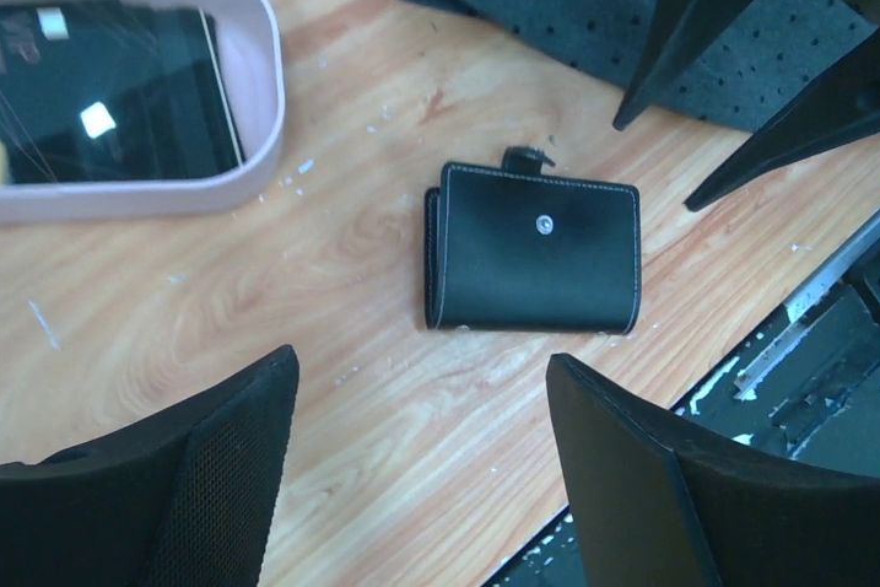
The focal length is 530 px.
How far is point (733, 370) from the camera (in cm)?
29.7
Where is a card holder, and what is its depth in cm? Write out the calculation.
Pixel: (533, 233)
Edges: (532, 149), (532, 329)
Apparent span = 329 − 149 = 180 px
Physical span ≈ 9.3 cm
Distance = focal length × physical span ÷ apparent span = 530 × 9.3 ÷ 180 = 27.4 cm
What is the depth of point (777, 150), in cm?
16.6
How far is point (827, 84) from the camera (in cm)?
14.5
